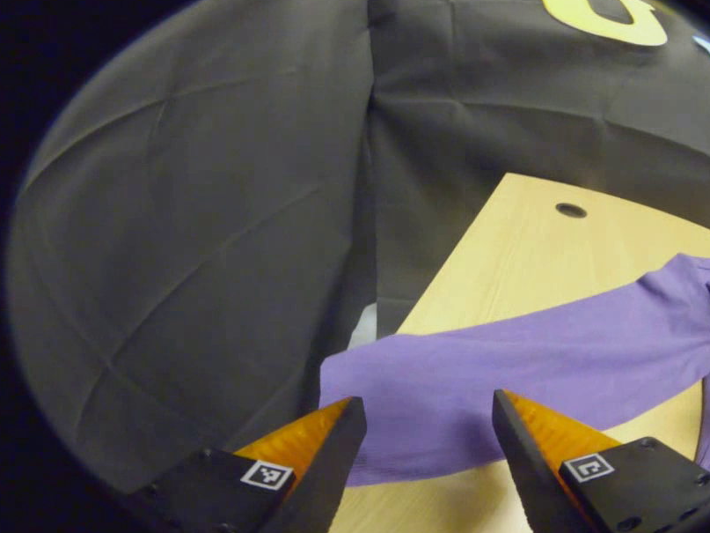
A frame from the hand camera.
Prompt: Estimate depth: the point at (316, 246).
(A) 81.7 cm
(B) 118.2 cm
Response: A

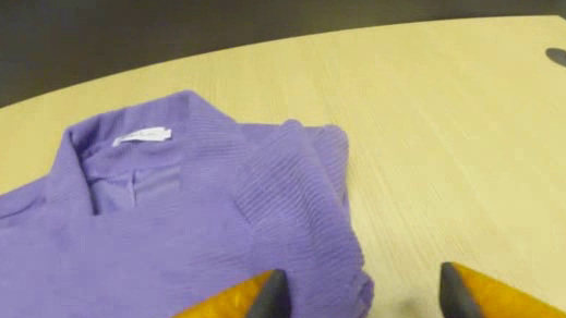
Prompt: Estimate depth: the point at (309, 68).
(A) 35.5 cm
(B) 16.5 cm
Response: A

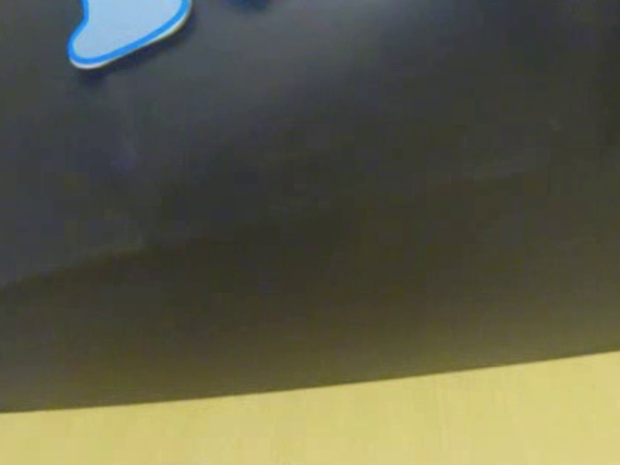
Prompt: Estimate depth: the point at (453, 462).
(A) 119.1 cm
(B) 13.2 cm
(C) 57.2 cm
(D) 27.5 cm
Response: D

